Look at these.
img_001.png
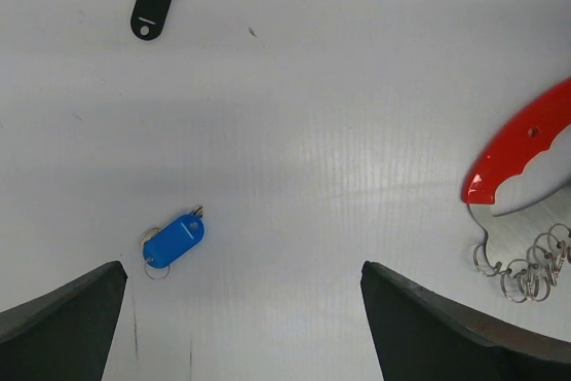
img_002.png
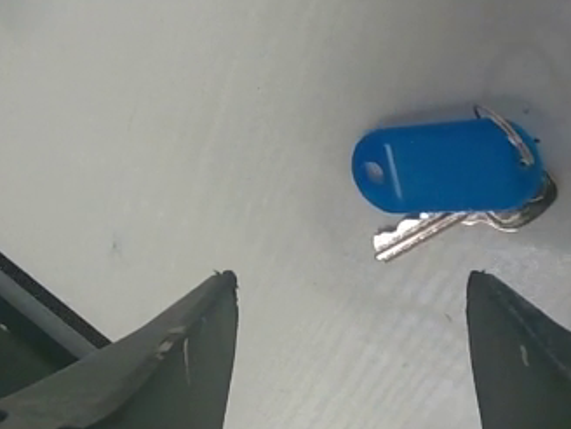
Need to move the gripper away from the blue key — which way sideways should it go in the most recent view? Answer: left
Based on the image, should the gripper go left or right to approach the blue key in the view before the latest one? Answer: left
